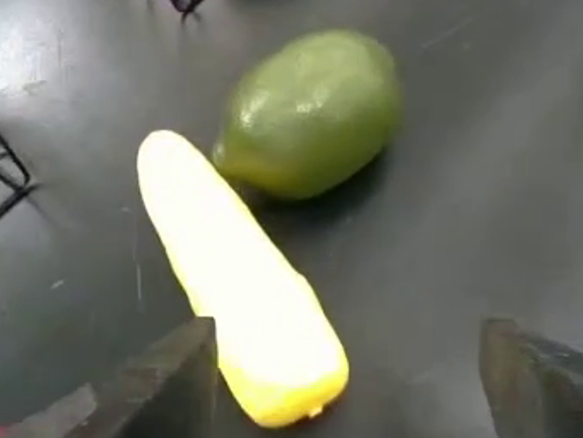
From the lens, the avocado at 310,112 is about 190 mm away.
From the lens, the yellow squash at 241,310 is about 172 mm away.
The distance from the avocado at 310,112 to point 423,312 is 83 mm.
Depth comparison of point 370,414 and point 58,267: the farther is point 58,267.
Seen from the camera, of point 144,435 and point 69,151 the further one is point 69,151.
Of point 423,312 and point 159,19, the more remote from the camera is point 159,19.
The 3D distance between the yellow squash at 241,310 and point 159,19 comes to 170 mm.
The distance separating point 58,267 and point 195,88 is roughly 99 mm.
